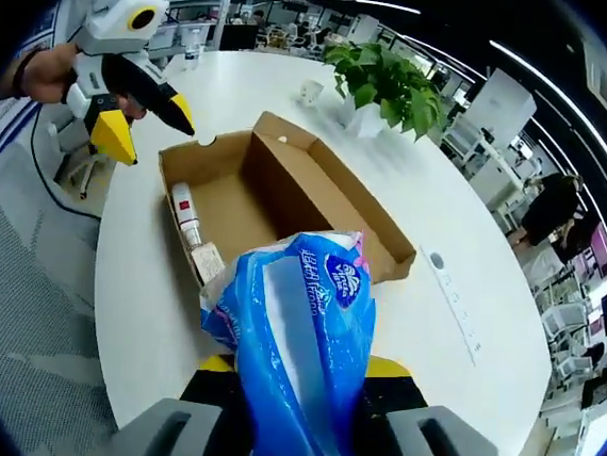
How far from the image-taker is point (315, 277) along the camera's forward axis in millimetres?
80

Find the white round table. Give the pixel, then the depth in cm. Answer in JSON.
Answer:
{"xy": [145, 294], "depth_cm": 22.6}

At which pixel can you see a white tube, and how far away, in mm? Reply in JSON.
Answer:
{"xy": [184, 211], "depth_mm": 279}

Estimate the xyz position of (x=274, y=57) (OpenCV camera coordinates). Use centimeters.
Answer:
(-19.1, -113.8, 116.6)

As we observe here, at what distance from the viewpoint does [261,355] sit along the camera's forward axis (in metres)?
0.065

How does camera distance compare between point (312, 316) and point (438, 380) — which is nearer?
point (312, 316)

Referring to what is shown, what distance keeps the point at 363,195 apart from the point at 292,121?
0.335m

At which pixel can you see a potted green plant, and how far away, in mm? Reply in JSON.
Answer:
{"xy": [390, 86], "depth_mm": 465}

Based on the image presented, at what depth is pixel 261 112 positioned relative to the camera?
574mm

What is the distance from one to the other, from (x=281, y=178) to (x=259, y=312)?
0.845 feet

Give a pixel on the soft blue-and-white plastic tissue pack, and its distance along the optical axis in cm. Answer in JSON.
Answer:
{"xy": [296, 347], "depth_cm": 6.8}

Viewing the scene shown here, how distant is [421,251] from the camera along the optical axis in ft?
1.363

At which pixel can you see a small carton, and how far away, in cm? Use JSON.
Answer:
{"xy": [208, 262], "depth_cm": 21.3}

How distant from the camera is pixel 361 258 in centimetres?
9.9

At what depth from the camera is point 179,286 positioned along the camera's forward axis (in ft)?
0.817

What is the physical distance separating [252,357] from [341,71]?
0.657m

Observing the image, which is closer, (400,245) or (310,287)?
(310,287)

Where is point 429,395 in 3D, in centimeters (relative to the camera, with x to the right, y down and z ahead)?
(20.0, 25.7, 23.8)

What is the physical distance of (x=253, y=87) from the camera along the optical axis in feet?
2.266

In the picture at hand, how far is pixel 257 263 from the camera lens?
84 millimetres

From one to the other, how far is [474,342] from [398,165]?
512 millimetres

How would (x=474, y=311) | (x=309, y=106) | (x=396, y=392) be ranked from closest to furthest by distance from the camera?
(x=396, y=392), (x=474, y=311), (x=309, y=106)

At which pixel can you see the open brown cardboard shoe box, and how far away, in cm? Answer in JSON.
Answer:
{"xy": [272, 193], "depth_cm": 34.1}
